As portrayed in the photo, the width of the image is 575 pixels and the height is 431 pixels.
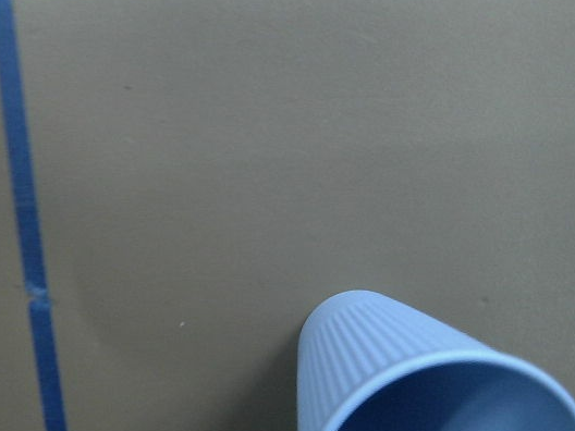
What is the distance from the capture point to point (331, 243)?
0.23 metres

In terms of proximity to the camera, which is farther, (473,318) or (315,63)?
(473,318)

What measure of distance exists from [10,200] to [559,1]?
25.5 centimetres

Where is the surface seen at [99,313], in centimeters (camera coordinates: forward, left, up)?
(22.0, 8.2, -4.3)

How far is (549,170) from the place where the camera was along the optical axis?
0.775 ft

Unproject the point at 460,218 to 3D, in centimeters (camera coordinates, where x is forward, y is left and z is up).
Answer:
(23.3, -7.8, -0.1)

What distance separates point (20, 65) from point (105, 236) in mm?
79

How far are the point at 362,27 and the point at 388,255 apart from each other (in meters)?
0.10

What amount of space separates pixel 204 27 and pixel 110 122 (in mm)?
56

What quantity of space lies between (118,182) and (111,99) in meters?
0.04

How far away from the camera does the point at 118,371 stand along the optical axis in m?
0.22

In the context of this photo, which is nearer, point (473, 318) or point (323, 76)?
point (323, 76)

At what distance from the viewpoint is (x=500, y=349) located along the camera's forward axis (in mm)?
245

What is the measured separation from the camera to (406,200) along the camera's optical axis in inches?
9.04

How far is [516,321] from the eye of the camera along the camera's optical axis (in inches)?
9.62

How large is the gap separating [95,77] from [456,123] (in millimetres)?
158

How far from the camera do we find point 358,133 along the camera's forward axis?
0.22 metres

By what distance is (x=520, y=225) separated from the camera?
238mm

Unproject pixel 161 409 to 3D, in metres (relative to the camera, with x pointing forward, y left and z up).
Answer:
(0.227, 0.057, -0.088)

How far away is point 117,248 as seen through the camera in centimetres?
21.8

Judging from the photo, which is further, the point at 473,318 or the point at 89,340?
the point at 473,318
